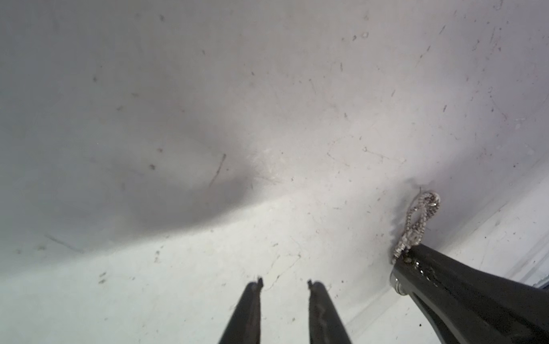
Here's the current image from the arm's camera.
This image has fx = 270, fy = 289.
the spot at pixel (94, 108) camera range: 8.2 cm
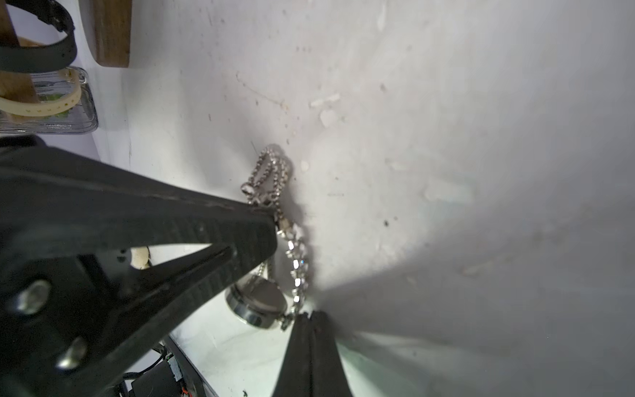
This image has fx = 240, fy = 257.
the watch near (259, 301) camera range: 10.5 cm
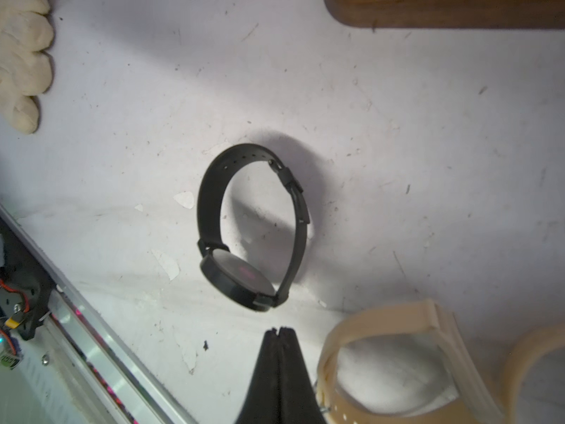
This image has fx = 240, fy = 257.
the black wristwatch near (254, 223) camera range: 14.0 cm
